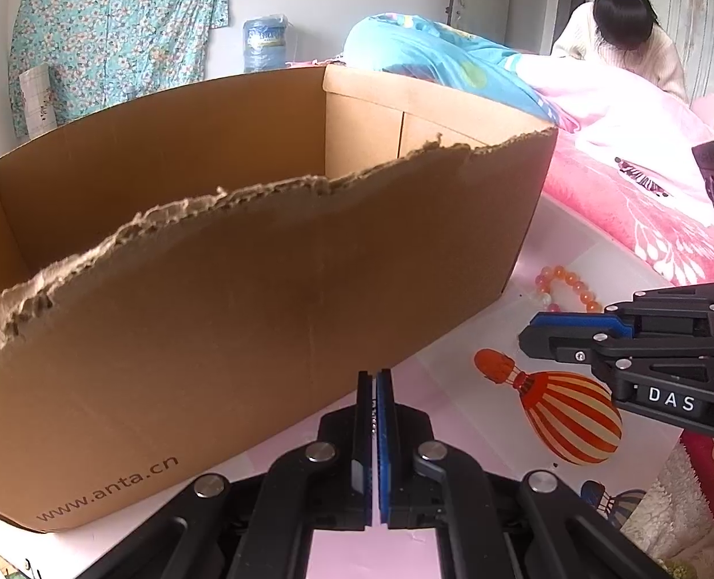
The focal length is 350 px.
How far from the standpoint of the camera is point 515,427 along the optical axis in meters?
0.142

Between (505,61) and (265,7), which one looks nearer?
(505,61)

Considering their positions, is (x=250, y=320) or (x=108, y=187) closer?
(x=250, y=320)

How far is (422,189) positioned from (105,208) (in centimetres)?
23.8

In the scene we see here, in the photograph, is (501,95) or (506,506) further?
(501,95)

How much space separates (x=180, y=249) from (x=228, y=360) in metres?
0.040

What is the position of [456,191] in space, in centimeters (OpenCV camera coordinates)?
(3.3, -3.3, 11.1)

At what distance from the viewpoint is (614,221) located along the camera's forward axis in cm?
27.3

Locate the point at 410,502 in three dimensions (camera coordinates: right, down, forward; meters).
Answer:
(0.011, 0.045, 0.064)

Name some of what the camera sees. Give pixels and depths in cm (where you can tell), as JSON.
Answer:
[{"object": "fluffy rug", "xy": [711, 542]}, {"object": "torn cardboard box", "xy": [231, 280], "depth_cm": 7.7}]

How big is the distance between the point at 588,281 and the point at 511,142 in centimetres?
15.7

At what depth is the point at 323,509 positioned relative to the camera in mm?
64

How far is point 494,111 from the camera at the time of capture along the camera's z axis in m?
0.160

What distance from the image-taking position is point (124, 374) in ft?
0.234

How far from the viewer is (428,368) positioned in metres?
0.166

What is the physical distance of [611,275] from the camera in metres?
0.218

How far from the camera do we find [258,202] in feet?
0.225

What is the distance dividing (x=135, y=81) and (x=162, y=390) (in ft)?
6.601
